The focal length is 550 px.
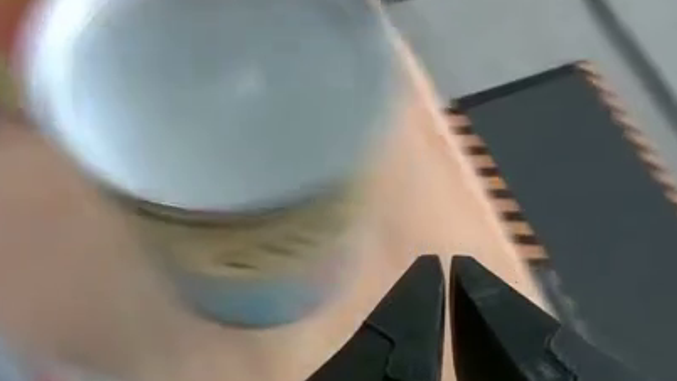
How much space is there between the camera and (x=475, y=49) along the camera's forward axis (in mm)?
1476

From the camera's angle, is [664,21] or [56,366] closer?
[56,366]

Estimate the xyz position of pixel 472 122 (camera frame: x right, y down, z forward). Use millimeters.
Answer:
(346, -176, 1374)

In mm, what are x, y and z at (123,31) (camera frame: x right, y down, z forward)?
(-43, -32, 115)

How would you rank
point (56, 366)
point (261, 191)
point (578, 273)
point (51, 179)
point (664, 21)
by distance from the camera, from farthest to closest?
point (664, 21), point (578, 273), point (51, 179), point (56, 366), point (261, 191)

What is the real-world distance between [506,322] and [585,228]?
1321mm

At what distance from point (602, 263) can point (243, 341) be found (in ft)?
4.066

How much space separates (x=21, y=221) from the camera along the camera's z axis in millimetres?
192

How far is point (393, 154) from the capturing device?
0.688 ft

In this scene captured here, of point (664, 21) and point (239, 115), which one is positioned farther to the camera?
point (664, 21)

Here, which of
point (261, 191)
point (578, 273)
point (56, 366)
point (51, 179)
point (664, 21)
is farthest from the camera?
point (664, 21)

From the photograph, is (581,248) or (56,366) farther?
(581,248)

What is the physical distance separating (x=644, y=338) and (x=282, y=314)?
4.091 feet

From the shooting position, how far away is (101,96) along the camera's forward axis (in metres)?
0.110

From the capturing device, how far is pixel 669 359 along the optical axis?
1.135m

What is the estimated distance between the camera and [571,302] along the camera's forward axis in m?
1.181

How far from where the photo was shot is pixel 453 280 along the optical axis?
94 mm

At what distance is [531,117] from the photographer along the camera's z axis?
1388 mm

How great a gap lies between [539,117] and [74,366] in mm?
1383

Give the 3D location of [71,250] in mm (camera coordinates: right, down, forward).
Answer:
(-86, 19, 189)

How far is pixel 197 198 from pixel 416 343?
0.172 feet

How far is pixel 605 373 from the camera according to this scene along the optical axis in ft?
0.194

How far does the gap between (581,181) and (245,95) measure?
53.55 inches
